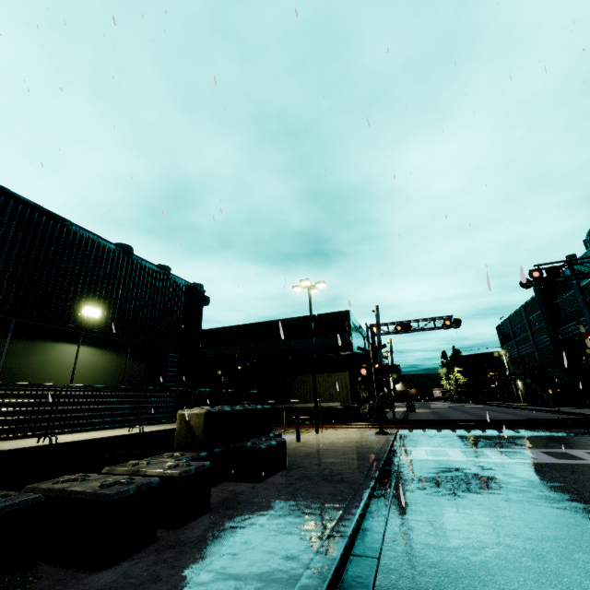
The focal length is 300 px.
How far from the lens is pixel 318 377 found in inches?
1021

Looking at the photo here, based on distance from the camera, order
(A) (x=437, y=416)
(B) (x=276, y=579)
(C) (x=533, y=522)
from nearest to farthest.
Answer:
(B) (x=276, y=579), (C) (x=533, y=522), (A) (x=437, y=416)

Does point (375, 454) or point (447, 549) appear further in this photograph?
point (375, 454)

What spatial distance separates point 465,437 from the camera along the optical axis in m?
16.3

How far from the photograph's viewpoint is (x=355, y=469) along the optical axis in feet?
28.3

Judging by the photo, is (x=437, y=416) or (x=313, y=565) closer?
(x=313, y=565)

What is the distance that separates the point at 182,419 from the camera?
7793 mm

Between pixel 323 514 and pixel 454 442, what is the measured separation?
12603 millimetres

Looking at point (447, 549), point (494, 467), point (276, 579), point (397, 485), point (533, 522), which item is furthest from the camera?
point (494, 467)

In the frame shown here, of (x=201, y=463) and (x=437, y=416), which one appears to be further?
(x=437, y=416)

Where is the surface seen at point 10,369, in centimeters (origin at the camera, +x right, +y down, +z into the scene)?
(-603, 157, 625)

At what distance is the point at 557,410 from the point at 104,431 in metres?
41.4

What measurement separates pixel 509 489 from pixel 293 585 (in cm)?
667

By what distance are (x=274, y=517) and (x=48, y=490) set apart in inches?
142

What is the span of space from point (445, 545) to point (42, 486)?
6393mm

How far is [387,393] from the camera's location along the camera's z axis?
2653 inches

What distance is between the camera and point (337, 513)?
5348 millimetres

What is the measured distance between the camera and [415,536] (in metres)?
4.99

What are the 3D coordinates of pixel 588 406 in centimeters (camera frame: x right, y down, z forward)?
(3341, 1264, 3356)

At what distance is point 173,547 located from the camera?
14.2 ft

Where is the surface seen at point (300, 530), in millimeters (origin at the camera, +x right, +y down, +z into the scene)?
(96, 3771, 4723)

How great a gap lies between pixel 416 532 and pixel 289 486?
3.12 meters

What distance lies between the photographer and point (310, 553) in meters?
4.00
